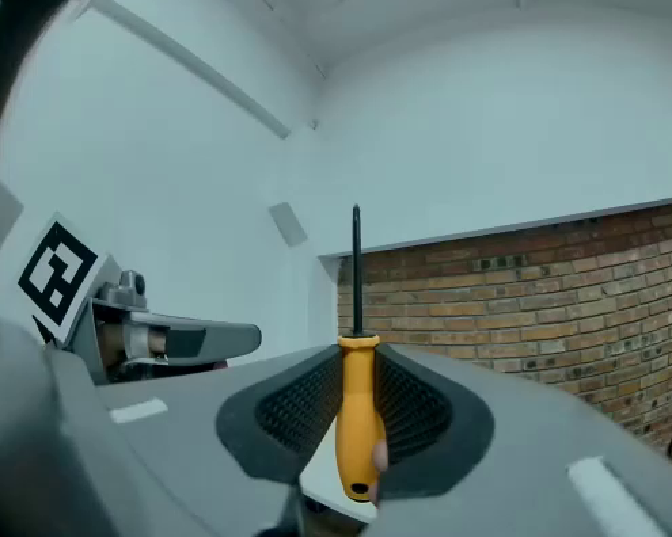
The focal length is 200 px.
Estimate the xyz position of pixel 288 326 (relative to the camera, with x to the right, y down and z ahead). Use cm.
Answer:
(-22.9, 27.7, 96.8)

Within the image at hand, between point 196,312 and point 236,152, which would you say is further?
point 236,152

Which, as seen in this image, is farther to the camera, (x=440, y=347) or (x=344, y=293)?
(x=344, y=293)

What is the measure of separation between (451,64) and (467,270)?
1.159m

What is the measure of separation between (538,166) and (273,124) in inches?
51.11

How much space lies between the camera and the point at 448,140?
27.05 inches

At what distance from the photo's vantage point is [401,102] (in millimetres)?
848

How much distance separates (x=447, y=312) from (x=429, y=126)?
849 millimetres

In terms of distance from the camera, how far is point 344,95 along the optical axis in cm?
111.9

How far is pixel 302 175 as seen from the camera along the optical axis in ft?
3.247

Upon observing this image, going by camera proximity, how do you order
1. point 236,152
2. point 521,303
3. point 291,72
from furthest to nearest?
point 291,72
point 236,152
point 521,303

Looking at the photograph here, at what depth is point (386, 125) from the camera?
0.883 meters

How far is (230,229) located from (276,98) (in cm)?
84.3

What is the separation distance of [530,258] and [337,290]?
91.7cm

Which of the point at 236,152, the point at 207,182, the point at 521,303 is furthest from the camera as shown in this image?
the point at 236,152

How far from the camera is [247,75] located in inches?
31.26

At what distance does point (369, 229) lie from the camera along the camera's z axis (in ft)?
2.826

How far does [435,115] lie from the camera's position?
731 mm

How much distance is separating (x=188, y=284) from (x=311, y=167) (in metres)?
0.826

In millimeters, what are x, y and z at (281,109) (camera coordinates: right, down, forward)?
(-348, -924, 983)

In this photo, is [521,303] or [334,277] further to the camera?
[334,277]

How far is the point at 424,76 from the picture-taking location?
781 mm

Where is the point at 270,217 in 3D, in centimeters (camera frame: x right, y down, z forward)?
(-32.7, -24.7, 97.9)
